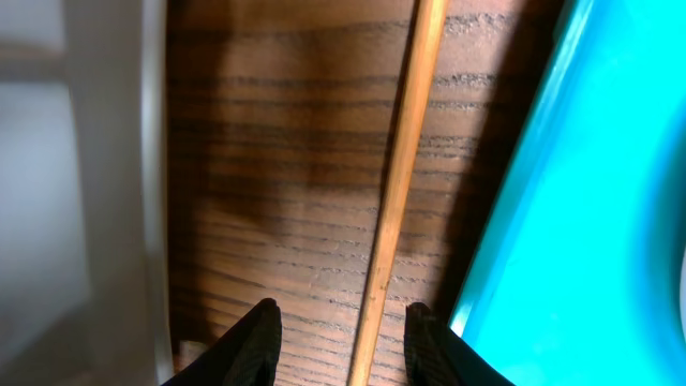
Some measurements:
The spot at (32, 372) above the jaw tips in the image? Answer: No
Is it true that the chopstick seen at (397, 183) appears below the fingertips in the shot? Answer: No
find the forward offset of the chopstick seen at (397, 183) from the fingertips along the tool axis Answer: 2.4cm
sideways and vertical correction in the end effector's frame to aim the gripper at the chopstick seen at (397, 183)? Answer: Right: 1.7cm / up: 2.9cm
